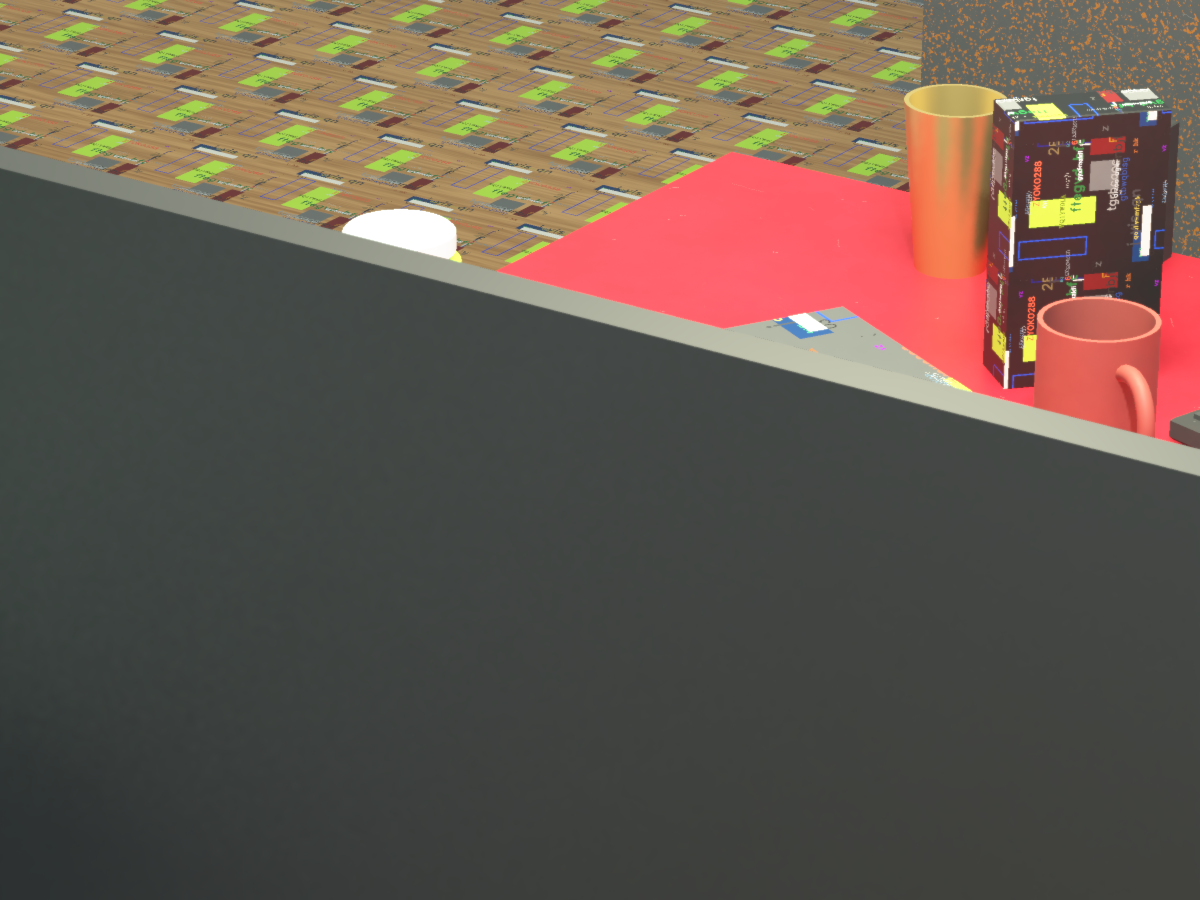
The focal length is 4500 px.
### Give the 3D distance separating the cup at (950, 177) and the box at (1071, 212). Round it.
about 0.2 metres

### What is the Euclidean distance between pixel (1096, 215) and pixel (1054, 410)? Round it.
about 0.2 metres

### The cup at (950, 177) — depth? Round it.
about 2.8 metres

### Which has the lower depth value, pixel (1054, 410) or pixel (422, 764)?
pixel (422, 764)

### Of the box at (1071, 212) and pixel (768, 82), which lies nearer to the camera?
the box at (1071, 212)

